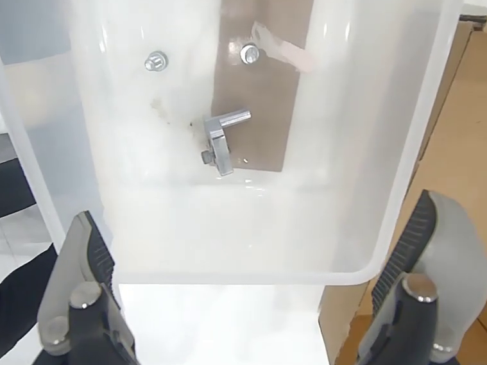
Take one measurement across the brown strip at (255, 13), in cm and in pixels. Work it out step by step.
Physical size ≈ 5.8 cm
Opposite edges: (222, 9), (308, 21)
Size in pixels = √((308 - 222)² + (21 - 9)²) = 87 px
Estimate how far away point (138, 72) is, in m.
0.218
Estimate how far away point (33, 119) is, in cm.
15.2
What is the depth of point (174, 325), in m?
0.375
